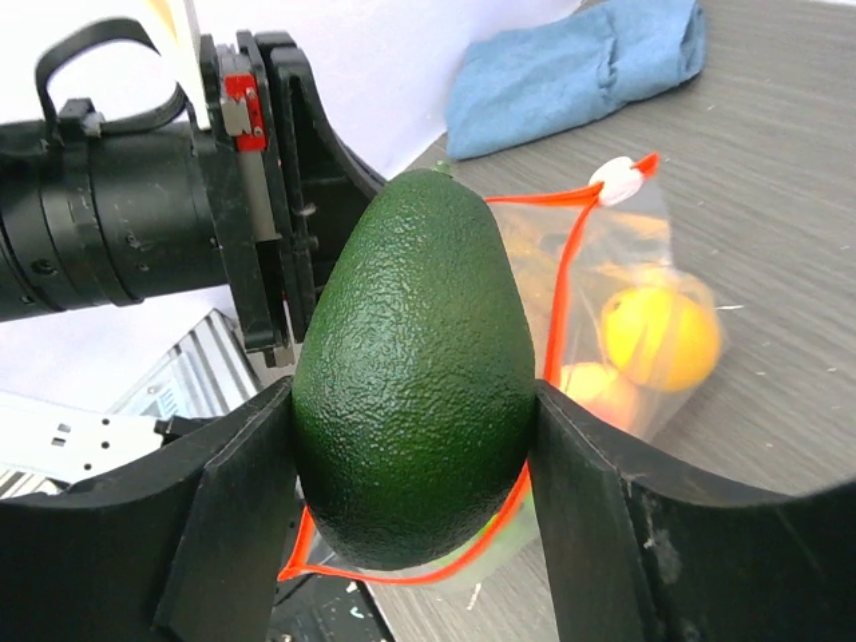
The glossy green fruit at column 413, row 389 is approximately 0.057 m in width.
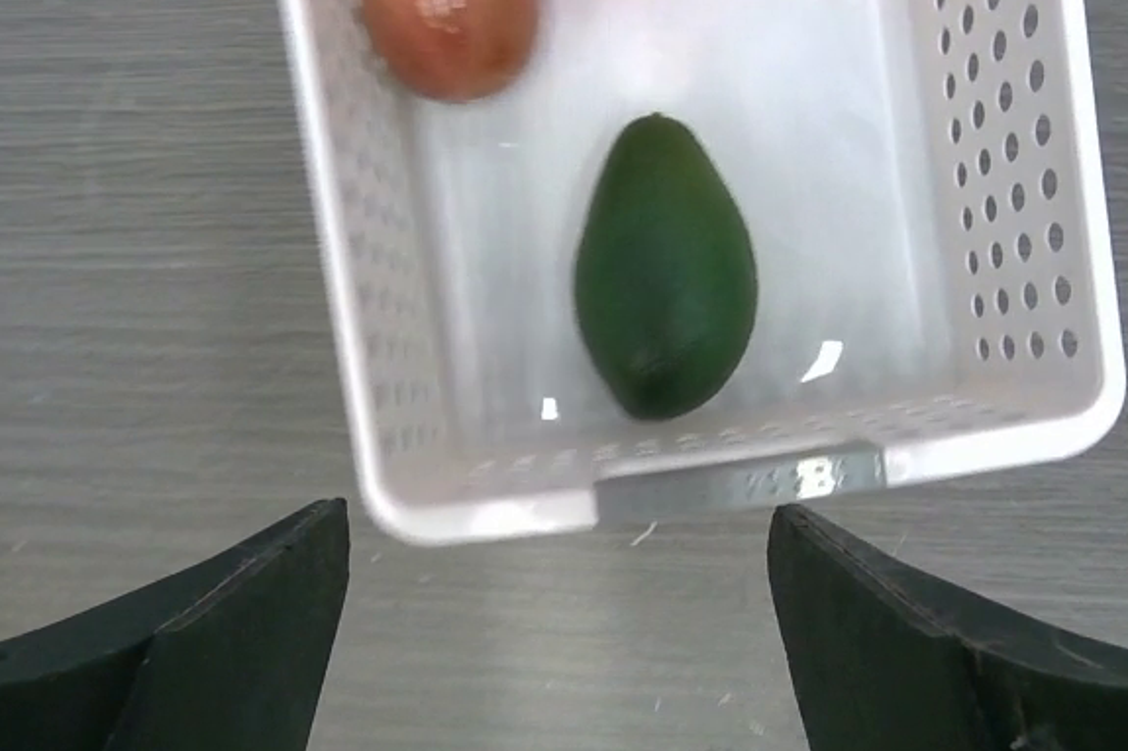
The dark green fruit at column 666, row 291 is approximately 0.057 m in width.
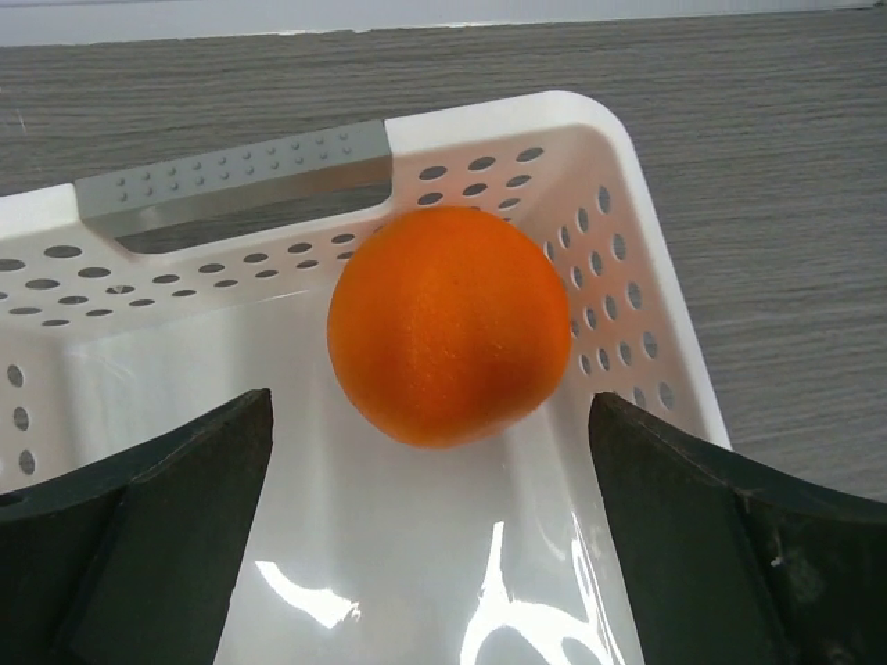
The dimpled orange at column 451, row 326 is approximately 0.073 m in width.
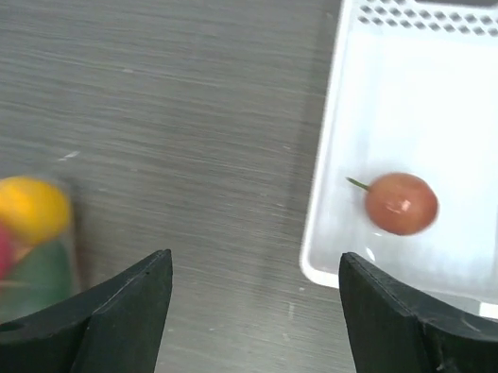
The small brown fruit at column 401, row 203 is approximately 0.062 m in width.
